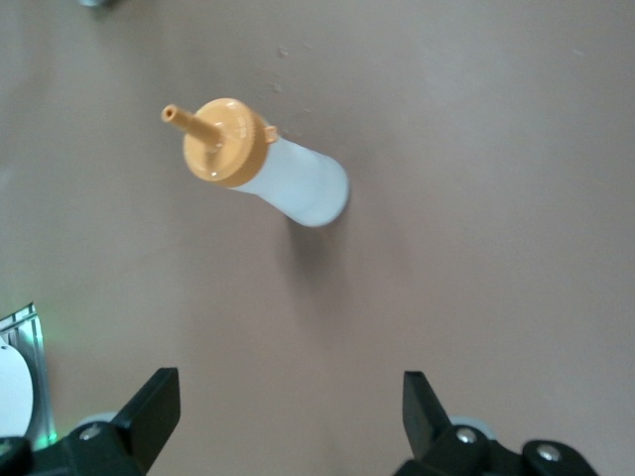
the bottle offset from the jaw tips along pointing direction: 0.074 meters.
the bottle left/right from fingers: 0.040 meters to the left.
